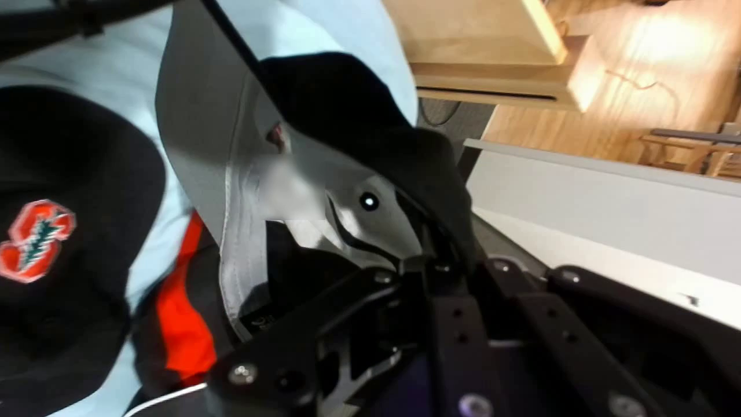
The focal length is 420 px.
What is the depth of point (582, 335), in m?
0.091
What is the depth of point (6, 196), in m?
0.291
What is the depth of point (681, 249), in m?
1.479
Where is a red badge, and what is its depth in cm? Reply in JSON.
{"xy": [37, 243], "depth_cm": 29.9}
